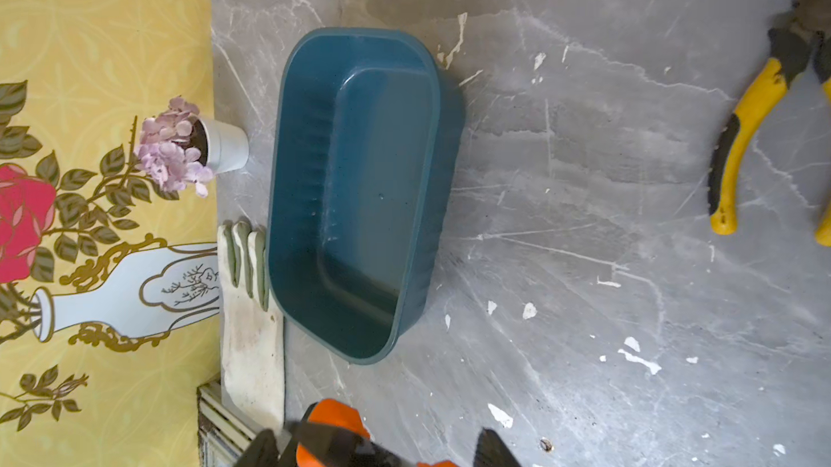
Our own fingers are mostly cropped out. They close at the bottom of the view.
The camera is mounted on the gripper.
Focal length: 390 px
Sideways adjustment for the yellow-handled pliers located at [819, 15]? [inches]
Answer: 8.3 in right.
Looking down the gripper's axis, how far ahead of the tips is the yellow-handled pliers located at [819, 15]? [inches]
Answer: 5.6 in.
